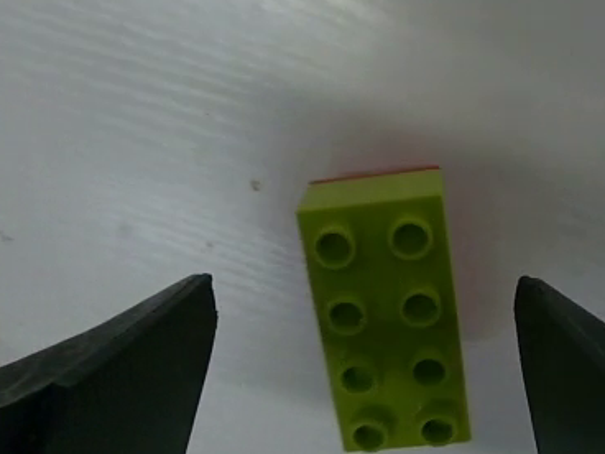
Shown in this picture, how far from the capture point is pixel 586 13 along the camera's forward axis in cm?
14.7

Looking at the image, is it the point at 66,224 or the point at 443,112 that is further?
the point at 66,224

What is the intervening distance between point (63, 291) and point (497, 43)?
0.463 feet

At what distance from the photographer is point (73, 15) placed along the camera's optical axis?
16.9 centimetres

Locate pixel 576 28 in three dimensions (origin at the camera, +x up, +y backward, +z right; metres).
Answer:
(0.048, -0.149, 0.067)

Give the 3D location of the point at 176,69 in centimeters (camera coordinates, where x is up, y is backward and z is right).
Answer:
(4.0, -16.9, -3.2)

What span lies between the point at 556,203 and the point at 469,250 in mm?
27

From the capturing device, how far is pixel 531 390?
5.12 inches

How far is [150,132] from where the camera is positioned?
0.580ft

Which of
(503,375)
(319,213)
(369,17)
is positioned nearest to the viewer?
(319,213)

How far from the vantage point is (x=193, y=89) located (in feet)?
0.559

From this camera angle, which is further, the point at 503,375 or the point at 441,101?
the point at 503,375

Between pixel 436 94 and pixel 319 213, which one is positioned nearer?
pixel 319 213

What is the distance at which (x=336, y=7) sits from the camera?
0.515ft

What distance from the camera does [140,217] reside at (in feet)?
0.611

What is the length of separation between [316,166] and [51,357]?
3.50 inches

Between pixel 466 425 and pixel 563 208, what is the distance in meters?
0.062

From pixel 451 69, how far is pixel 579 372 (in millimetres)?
88

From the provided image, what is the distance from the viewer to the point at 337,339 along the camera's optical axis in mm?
146

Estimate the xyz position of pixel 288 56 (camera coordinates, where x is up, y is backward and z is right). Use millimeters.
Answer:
(43, -163, -3)

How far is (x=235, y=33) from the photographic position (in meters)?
0.163

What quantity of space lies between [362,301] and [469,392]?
6.9 centimetres

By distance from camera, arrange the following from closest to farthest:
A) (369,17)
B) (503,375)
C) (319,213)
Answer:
(319,213) < (369,17) < (503,375)
